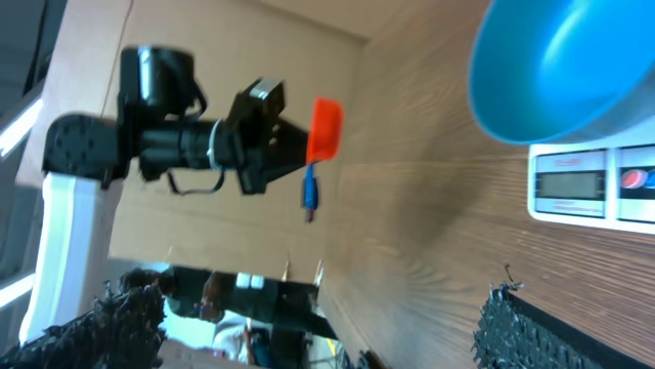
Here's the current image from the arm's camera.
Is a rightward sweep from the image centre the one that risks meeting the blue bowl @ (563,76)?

Yes

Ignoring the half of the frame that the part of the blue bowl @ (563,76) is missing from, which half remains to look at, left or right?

Right

